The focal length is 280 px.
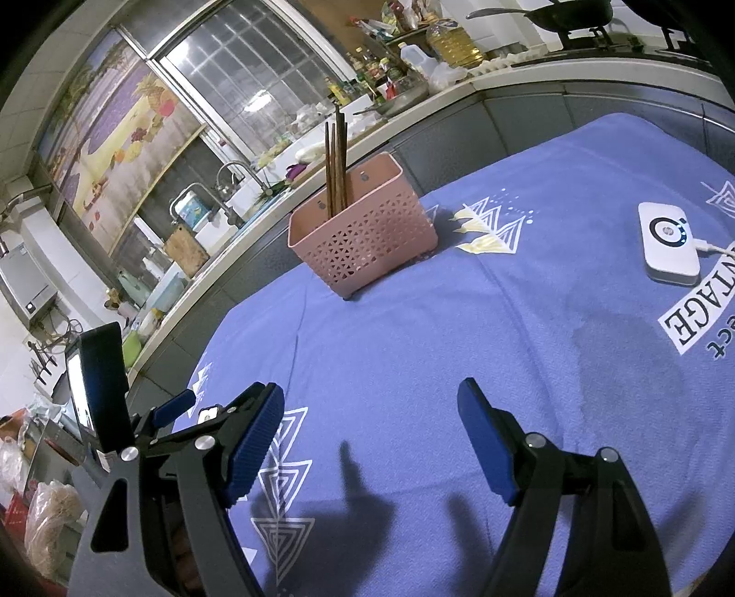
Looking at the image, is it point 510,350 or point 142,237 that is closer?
point 510,350

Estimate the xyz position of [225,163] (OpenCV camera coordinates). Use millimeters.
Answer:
(-728, -757, 1133)

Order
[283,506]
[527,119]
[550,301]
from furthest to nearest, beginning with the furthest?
1. [527,119]
2. [283,506]
3. [550,301]

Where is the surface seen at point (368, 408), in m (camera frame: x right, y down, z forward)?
(-0.002, 0.084, 0.243)

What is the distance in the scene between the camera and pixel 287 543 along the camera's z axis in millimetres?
190

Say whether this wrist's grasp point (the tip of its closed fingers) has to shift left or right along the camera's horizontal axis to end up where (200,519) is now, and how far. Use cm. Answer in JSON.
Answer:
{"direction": "left", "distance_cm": 3.9}

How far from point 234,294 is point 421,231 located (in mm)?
803

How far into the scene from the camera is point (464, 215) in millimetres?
343

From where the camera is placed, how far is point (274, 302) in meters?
0.536

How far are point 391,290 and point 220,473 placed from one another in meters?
0.284

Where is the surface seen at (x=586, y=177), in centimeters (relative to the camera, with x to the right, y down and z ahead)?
(27.1, -17.1, 24.5)

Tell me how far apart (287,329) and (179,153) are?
1.343m

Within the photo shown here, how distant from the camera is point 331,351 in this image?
0.322 metres

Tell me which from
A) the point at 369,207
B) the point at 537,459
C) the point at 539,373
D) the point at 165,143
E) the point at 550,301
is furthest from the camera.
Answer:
the point at 165,143

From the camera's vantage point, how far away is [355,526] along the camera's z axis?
0.573 feet

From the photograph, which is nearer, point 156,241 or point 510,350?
point 510,350

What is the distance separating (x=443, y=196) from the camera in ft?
1.378

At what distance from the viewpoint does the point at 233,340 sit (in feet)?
1.759

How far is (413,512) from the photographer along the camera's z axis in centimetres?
16.1

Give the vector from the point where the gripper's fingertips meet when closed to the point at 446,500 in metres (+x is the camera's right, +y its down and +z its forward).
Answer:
(0.050, 0.088, 0.025)

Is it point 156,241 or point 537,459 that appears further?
point 156,241

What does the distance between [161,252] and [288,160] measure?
889 mm

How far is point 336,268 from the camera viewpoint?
0.344 meters

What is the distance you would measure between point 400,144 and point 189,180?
1151 millimetres

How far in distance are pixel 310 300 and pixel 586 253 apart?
0.376 metres

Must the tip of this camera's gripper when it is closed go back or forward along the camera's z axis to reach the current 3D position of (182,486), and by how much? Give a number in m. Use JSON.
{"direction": "back", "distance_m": 0.080}

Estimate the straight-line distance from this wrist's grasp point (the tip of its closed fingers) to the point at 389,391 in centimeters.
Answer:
11.8
